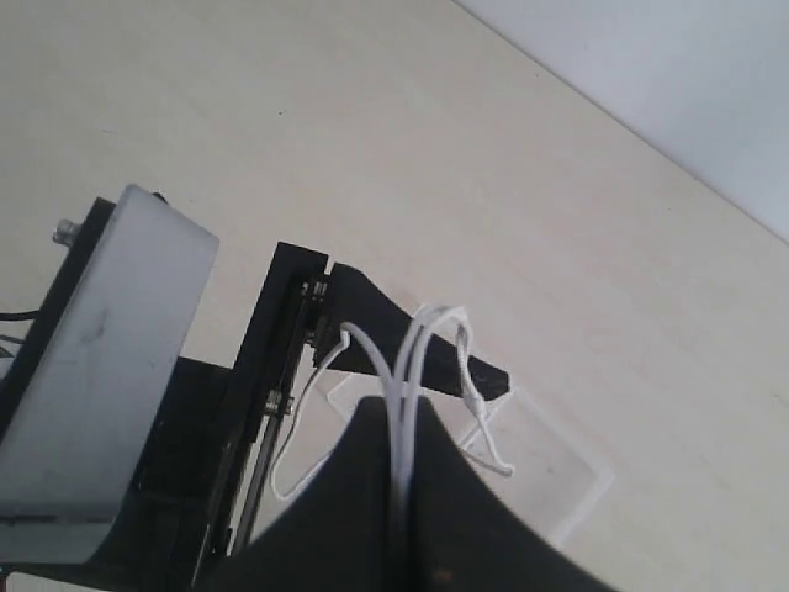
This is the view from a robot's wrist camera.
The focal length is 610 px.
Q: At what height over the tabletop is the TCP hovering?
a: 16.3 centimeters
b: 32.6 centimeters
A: b
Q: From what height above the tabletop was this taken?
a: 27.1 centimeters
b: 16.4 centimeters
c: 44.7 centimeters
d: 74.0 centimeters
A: c
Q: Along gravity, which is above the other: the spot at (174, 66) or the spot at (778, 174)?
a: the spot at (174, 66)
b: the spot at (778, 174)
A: b
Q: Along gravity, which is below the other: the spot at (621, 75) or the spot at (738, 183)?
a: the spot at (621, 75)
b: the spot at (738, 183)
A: b
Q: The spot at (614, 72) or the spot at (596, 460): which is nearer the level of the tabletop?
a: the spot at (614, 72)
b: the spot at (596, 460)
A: b
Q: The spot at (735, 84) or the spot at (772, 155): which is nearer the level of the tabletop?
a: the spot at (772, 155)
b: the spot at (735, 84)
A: a
